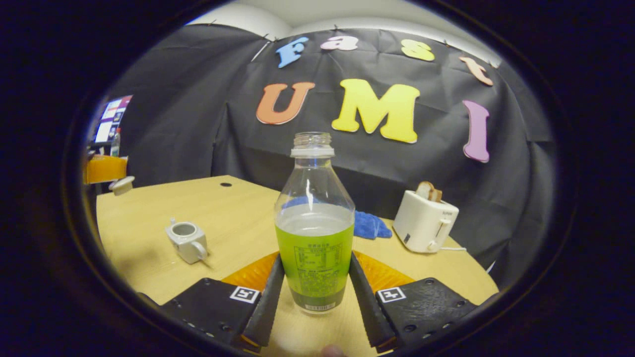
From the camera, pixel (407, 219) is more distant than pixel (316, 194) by 32.2 cm.
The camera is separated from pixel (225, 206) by 43.5 cm.
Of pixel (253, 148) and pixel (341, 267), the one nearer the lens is pixel (341, 267).
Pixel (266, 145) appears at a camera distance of 71.3 cm.
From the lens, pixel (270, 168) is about 71.1 cm away.
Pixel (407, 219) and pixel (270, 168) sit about 60.5 cm from each other.
